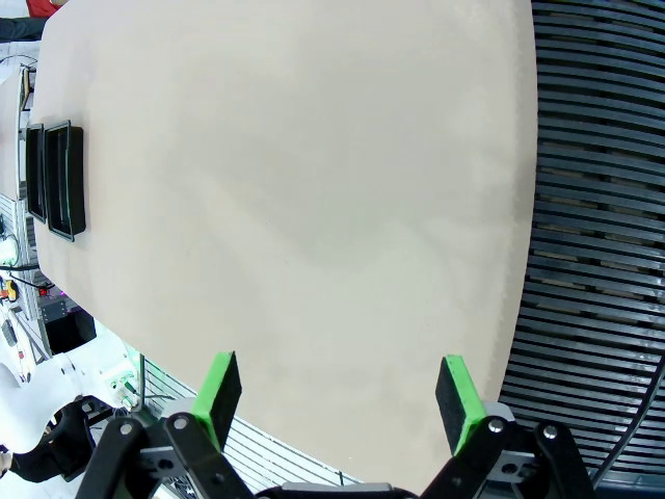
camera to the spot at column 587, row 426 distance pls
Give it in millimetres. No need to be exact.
198mm
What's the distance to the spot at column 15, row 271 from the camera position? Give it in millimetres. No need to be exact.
1320mm
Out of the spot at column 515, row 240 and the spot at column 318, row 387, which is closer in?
the spot at column 515, row 240
